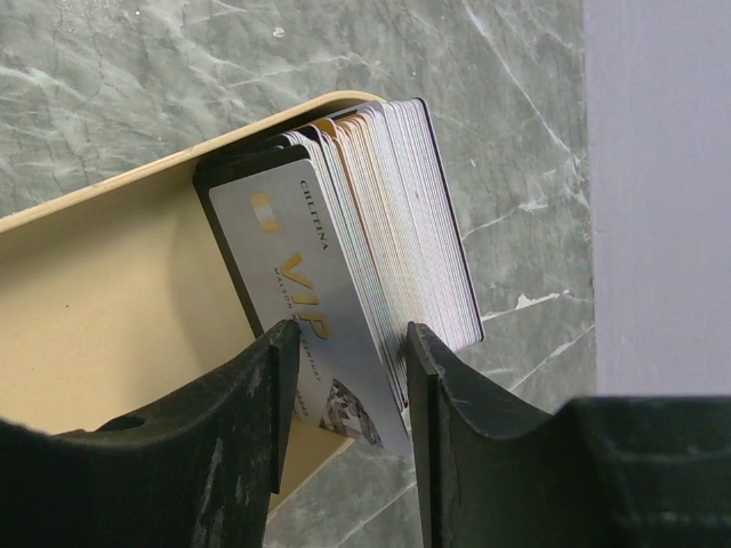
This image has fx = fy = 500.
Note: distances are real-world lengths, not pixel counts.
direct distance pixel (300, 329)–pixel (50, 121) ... 4 in
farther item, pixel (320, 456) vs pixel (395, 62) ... pixel (395, 62)
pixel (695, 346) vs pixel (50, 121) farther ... pixel (695, 346)
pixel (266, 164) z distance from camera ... 6 in
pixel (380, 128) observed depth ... 6 in
